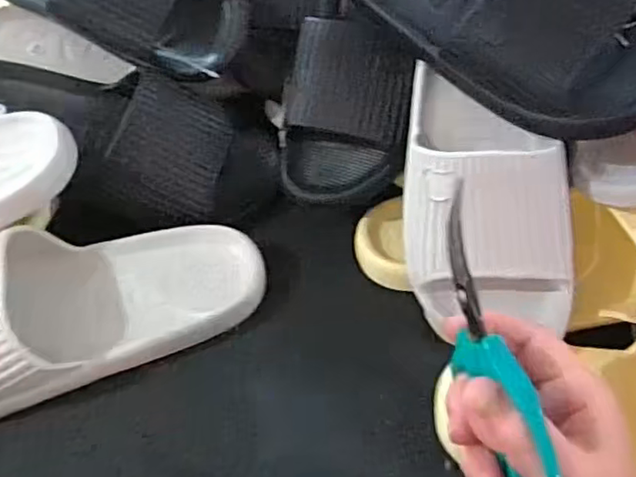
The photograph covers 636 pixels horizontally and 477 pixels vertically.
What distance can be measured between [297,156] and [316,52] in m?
0.084

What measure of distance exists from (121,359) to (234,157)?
0.582 ft

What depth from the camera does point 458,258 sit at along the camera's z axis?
27.5 centimetres

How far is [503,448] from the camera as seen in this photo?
0.251 metres

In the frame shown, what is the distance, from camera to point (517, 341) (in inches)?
11.31

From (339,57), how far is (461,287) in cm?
24.7

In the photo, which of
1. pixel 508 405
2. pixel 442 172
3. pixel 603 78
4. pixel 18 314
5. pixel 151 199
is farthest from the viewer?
pixel 151 199

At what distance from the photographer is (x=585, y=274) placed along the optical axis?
0.374 m

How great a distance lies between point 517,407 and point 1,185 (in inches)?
14.52

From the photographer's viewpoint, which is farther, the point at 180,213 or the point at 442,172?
the point at 180,213

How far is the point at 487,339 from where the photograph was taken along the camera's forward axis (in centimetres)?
26.7

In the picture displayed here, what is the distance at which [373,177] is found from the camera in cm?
46.3

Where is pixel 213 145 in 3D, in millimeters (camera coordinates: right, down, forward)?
(-86, -81, 508)

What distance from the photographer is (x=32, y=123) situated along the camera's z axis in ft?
1.483

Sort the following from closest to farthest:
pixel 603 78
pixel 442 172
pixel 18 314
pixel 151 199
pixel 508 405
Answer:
pixel 508 405 → pixel 603 78 → pixel 442 172 → pixel 18 314 → pixel 151 199

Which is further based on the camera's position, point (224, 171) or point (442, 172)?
point (224, 171)

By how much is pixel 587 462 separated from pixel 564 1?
256 millimetres

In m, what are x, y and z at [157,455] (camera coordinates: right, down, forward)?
(-0.094, 0.126, 0.399)

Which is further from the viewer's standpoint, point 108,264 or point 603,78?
point 108,264

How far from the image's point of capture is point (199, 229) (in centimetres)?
47.1

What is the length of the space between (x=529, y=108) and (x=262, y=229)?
0.796 ft

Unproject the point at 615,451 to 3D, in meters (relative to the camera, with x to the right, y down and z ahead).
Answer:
(0.127, 0.089, 0.257)

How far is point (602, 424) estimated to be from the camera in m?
0.260
